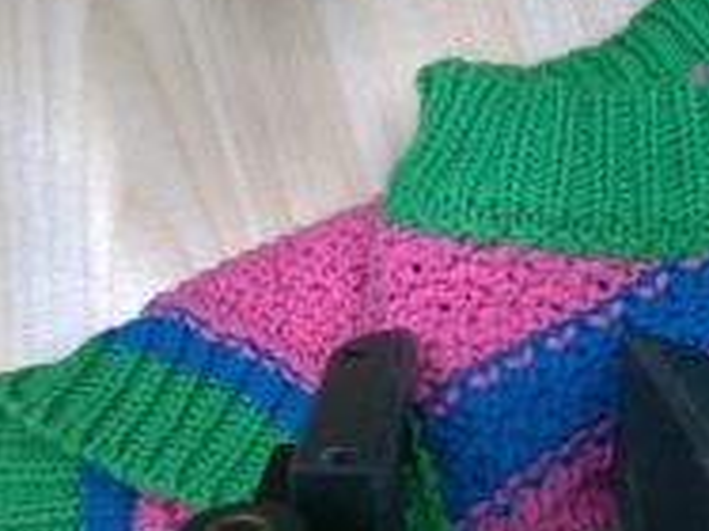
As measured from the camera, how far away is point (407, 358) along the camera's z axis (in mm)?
92

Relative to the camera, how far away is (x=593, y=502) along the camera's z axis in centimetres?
8.8

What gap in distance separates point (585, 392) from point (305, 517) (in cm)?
3.9

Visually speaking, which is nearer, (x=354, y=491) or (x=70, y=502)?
(x=354, y=491)

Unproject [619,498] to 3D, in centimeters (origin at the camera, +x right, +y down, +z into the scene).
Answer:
(2.9, 2.5, 8.6)

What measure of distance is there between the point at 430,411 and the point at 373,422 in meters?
0.02

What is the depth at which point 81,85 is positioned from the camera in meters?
0.15

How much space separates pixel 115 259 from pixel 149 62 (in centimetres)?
3.7

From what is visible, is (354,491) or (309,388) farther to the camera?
(309,388)

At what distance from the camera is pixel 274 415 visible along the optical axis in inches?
3.91

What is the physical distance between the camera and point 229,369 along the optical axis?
10.3 cm

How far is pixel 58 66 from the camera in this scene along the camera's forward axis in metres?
0.15

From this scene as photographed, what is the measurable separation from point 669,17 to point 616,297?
0.05 m

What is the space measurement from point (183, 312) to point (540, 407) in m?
0.05

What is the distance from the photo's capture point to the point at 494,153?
108 mm

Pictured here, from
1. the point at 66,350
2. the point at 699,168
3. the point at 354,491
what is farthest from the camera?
the point at 66,350

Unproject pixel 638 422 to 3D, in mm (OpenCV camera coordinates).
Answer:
(30, 16, 83)

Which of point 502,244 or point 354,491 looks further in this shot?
point 502,244

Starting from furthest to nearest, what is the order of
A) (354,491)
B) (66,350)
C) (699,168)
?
(66,350) → (699,168) → (354,491)

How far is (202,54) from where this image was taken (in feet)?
0.49

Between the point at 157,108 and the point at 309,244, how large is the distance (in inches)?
2.00

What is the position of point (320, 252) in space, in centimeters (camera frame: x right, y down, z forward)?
(-0.4, -0.2, 11.0)

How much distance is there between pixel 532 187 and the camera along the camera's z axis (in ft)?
0.34
